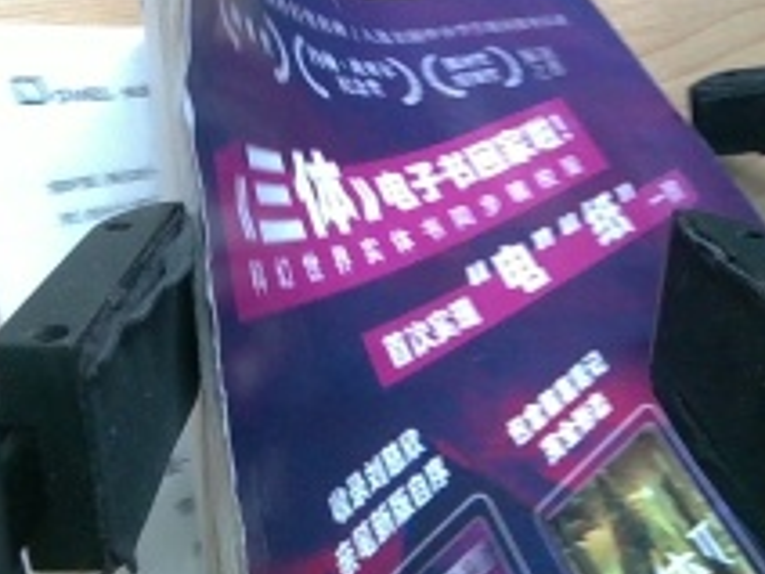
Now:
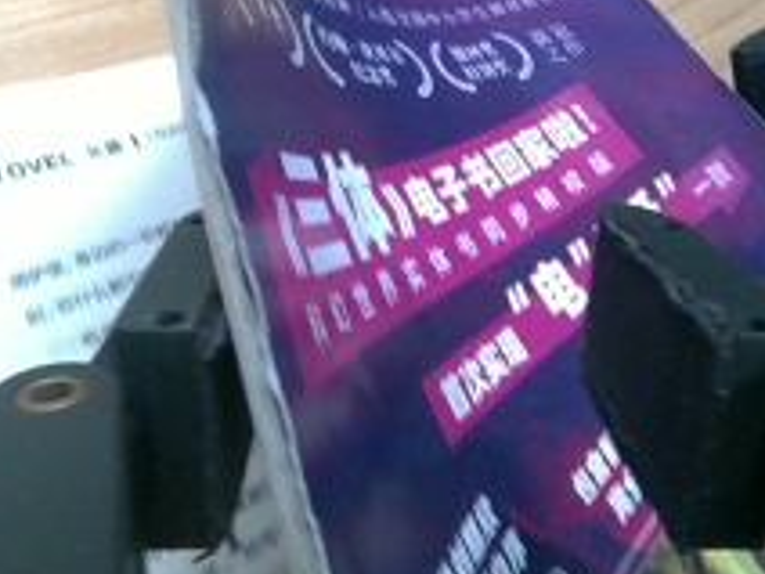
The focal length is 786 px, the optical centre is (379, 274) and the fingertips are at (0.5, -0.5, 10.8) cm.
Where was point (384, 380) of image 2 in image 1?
[323, 332]
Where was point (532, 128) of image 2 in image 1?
[513, 130]
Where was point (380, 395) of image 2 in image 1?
[316, 342]
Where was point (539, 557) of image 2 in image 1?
[462, 481]
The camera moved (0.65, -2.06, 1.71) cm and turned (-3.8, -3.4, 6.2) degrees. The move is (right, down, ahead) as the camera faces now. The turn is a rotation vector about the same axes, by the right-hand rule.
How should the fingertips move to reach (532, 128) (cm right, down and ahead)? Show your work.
Match in image 1: (513, 130)
Lens distortion: small
With the camera's turn undone = (513, 130) rotated by (3.8, 3.4, -6.2) degrees = (544, 57)
Shift in y = 57 - 128 = -71 px
Pixels from centre = 57 - 274 = -217 px
Depth = (focal length * move down - pixels from centre * move ahead) / shift = (786 * (-2.06) - (-217) * 1.71) / (-71) = (-1619.16 - (-371.07)) / (-71) = -1248.09 / (-71) = 17.6 cm
Right of the camera = (x - centre x) * depth / focal length = (532 - 379) * 17.6 / 786 = 3.4 cm
Down from the camera = (y - centre y) * depth / focal length = (128 - 274) * 17.6 / 786 = -3.3 cm
From the fingertips = (right, down, depth) - fingertips = (3.4, -3.3, 17.6) - (0.5, -0.5, 10.8) = (2.9, -2.8, 6.8) cm
If I closed now, would that point be between the fingertips? no
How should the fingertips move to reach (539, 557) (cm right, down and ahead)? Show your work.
Match in image 1: (462, 481)
Lens distortion: small
With the camera's turn undone = (462, 481) rotated by (3.8, 3.4, -6.2) degrees = (527, 415)
Shift in y = 415 - 557 = -142 px
Pixels from centre = 415 - 274 = 141 px
Depth = (focal length * move down - pixels from centre * move ahead) / shift = (786 * (-2.06) - 141 * 1.71) / (-142) = (-1619.16 - 241.11) / (-142) = -1860.27 / (-142) = 13.1 cm
Right of the camera = (x - centre x) * depth / focal length = (539 - 379) * 13.1 / 786 = 2.7 cm
Down from the camera = (y - centre y) * depth / focal length = (557 - 274) * 13.1 / 786 = 4.7 cm
From the fingertips = (right, down, depth) - fingertips = (2.7, 4.7, 13.1) - (0.5, -0.5, 10.8) = (2.2, 5.2, 2.3) cm
If I closed now, would that point be between the fingertips? no
